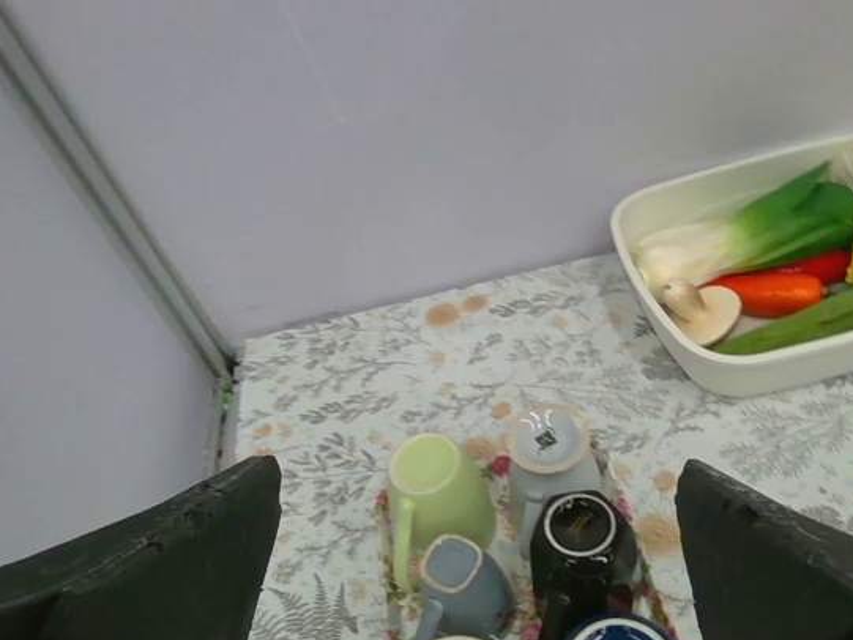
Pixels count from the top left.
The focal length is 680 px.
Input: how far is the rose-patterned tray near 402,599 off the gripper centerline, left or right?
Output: 64 mm left
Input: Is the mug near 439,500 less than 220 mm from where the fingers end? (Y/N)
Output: N
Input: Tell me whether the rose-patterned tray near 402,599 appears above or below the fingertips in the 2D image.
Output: Below
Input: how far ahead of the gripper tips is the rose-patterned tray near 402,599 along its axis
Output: About 142 mm
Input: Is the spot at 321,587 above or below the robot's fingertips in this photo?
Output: Below
